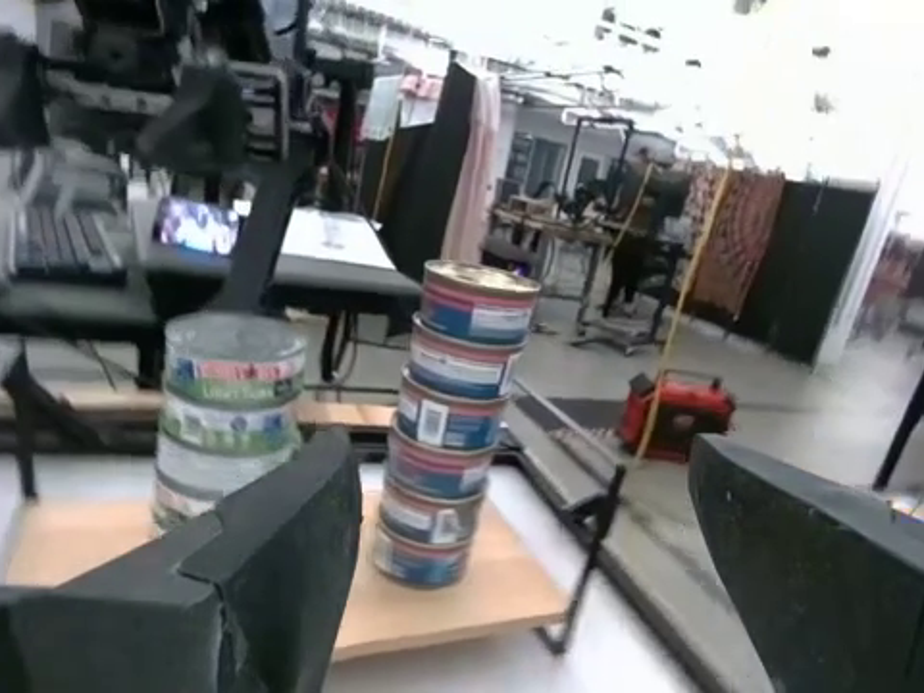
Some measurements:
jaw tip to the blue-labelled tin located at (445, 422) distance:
13.6in.
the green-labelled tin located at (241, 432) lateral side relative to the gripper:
Left.
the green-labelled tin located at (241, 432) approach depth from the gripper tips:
9.5in.
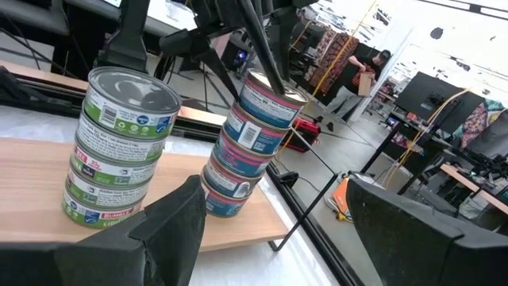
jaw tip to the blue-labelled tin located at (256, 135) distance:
8.6in.
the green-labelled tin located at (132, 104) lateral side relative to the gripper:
Left.
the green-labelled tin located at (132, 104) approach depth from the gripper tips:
4.8in.
